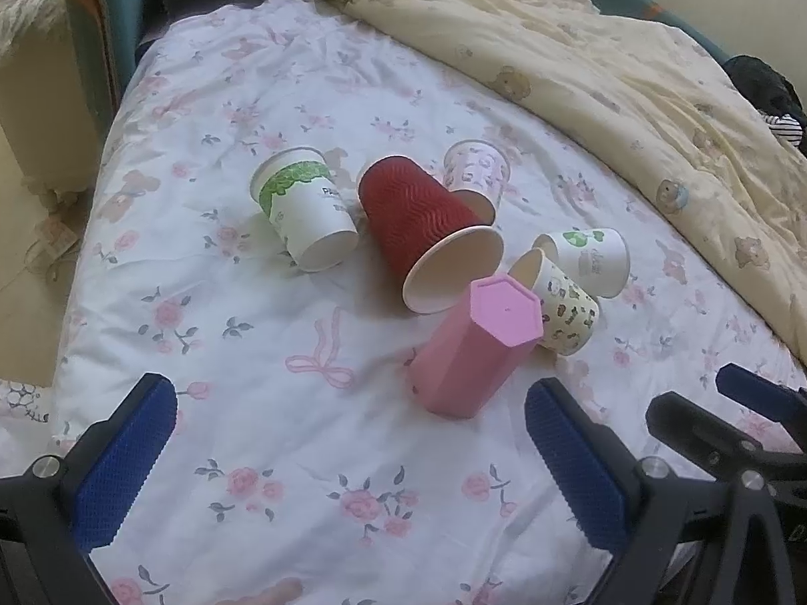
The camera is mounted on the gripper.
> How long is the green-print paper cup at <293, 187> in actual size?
Approximately 9.8 cm
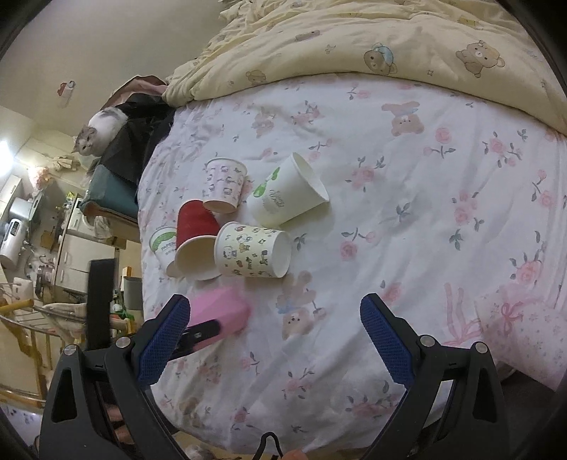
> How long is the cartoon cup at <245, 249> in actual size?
Approximately 8.8 cm
